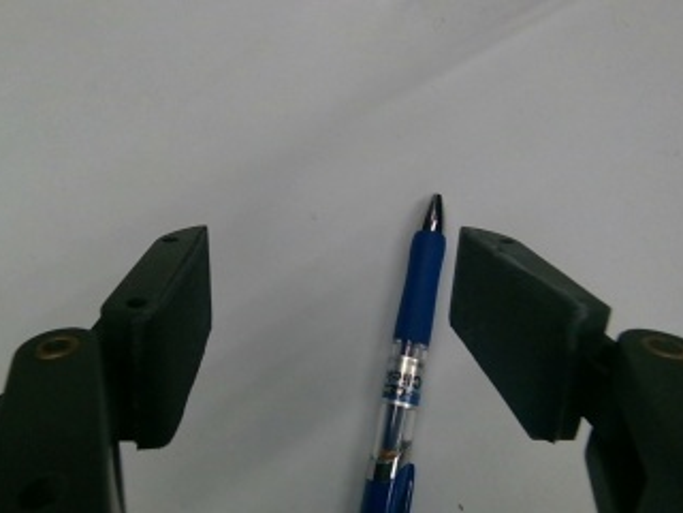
The depth of point (205, 95) is 7.0 inches.
The depth of point (82, 398) is 2.3 inches.
The depth of point (622, 261) is 6.8 inches.
The depth of point (161, 219) is 6.4 inches.
The depth of point (191, 69) is 7.1 inches.
